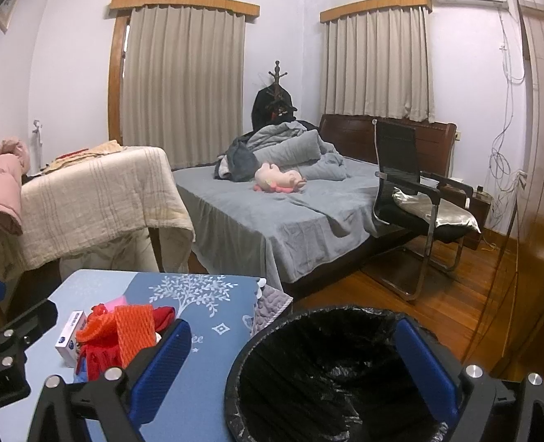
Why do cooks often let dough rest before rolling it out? Resting lets the gluten relax, so the dough stretches more easily without springing back.
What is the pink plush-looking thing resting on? The bed
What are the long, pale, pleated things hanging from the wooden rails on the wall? They are curtains.
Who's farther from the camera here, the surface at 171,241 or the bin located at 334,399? The surface at 171,241.
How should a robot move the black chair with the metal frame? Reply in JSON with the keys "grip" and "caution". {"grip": "Hold it firmly by the metal frame or an armrest", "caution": "Lift it rather than dragging it, so the wooden floor isn't scratched"}
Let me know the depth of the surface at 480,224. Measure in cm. Around 172.0 cm.
